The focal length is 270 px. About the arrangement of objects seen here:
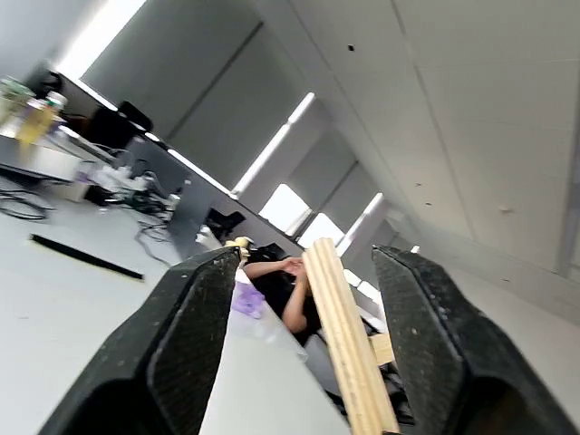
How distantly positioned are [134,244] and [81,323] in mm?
422

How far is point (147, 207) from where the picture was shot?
1.09 meters

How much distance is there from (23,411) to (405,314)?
1.213 feet

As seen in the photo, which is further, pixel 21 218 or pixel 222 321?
pixel 21 218

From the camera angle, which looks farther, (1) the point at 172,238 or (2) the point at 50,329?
(1) the point at 172,238

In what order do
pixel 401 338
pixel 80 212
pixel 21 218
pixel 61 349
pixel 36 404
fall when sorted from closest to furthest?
pixel 401 338
pixel 36 404
pixel 61 349
pixel 21 218
pixel 80 212

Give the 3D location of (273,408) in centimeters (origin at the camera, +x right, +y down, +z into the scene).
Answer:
(-5.1, 32.5, 51.9)

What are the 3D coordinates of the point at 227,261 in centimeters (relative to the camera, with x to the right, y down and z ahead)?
(-2.4, 0.8, 8.9)

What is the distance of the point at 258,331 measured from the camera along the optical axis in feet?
2.67

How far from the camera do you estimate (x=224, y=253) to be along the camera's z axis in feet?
0.30

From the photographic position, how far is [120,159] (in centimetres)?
132.7

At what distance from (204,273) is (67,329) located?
1.432ft

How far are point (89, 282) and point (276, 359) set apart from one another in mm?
461

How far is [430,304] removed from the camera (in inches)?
2.43

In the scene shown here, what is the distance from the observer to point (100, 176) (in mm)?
1116

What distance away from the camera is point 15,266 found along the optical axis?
409mm

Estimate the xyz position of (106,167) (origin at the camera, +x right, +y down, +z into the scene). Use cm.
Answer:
(-89.7, -31.6, 127.7)

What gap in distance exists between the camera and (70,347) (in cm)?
35.3

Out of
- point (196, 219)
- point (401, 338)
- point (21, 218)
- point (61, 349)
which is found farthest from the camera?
point (196, 219)

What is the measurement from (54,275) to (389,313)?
568 millimetres

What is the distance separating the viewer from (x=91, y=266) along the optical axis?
0.55 m

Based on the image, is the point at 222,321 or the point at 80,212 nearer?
the point at 222,321

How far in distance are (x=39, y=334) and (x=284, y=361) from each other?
1.757ft
